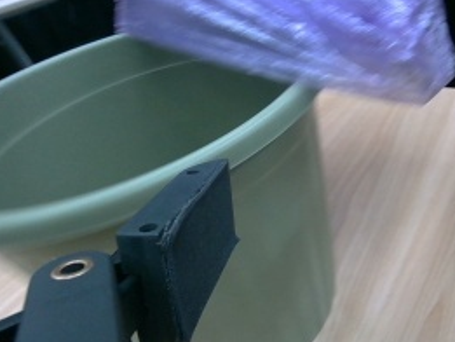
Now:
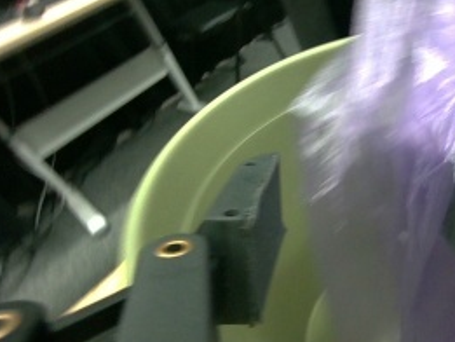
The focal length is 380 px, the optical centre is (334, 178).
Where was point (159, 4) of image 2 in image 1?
[34, 34]
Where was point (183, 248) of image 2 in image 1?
on the gripper
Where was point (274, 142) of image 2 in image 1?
[94, 112]
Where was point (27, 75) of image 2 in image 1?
out of view
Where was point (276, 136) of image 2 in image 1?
[95, 107]
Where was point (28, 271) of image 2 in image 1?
out of view
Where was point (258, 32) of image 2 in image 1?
hidden
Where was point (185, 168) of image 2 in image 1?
out of view
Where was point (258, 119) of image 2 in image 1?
[75, 90]
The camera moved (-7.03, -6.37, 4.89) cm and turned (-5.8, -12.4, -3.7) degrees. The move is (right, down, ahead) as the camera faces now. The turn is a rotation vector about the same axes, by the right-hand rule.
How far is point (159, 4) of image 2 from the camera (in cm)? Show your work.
In image 1: (34, 34)
Lens distortion: small
With the camera's turn undone = (34, 34) rotated by (5.8, 12.4, 3.7) degrees = (150, -5)
Parallax in x = 150 - 159 = -9 px, too small to triangulate
Estimated depth: about 194.3 cm
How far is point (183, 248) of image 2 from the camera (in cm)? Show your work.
In image 1: it moves with the camera, so can't triangulate
Estimated depth: about 7.2 cm
